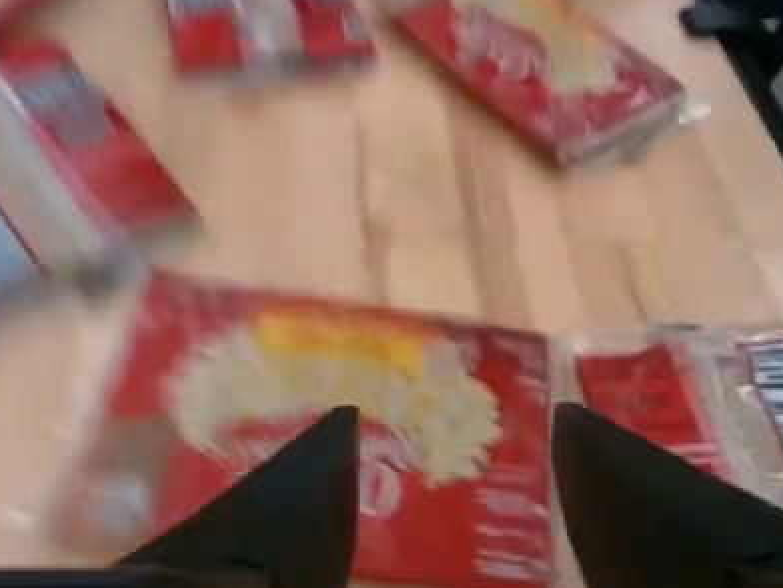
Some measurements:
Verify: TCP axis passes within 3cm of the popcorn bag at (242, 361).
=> No.
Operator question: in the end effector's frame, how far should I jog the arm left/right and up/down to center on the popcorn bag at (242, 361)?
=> Left 7.0cm, then down 4.3cm.
